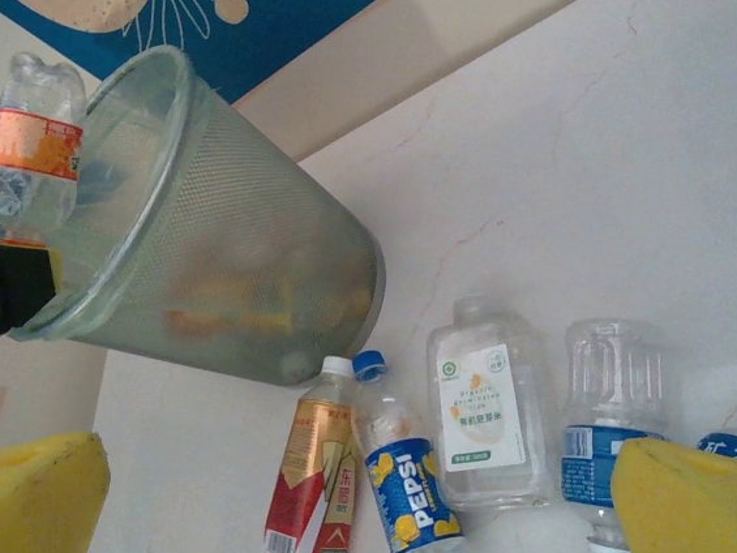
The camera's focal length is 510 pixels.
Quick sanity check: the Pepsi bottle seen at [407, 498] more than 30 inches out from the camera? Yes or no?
No
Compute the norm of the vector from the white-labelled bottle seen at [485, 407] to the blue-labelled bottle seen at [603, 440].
3.4 inches
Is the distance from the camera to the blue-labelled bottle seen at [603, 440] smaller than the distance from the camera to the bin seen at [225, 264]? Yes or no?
Yes
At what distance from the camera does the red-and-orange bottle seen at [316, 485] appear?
17.0 inches
